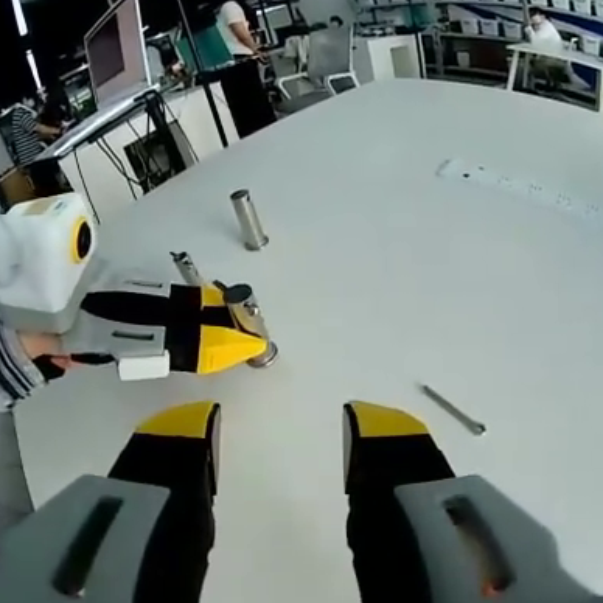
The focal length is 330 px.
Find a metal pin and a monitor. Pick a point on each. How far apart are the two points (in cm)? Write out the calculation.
Metal pin: at (255, 237), depth ≈ 34.4 cm
Monitor: at (114, 42), depth ≈ 59.2 cm
Gap in the image plane ≈ 59.7 cm
Depth gap = 59.2 − 34.4 = 24.8 cm
Straight-line distance = √(gap in the image plane² + depth gap²) = √(59.7² + 24.8²) = 64.6 cm
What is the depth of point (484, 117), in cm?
50.0
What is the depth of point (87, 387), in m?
0.257
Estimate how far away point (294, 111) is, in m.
2.263
